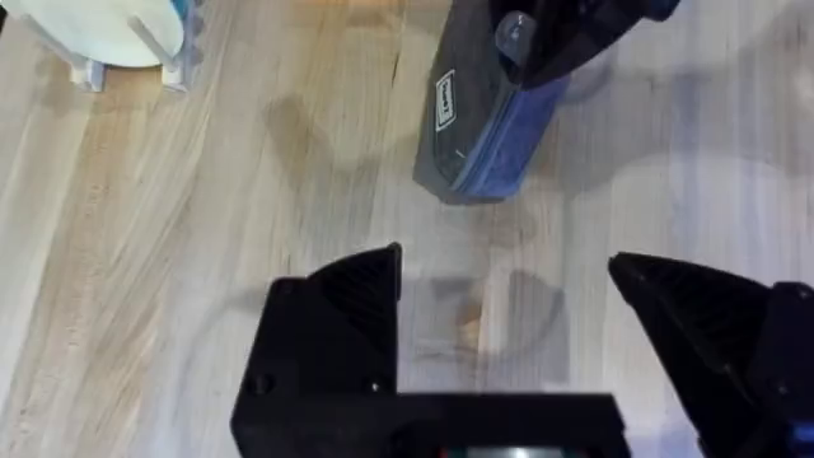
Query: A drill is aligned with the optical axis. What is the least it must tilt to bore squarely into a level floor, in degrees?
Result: about 12 deg
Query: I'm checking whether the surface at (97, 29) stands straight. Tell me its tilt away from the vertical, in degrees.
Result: about 7 deg
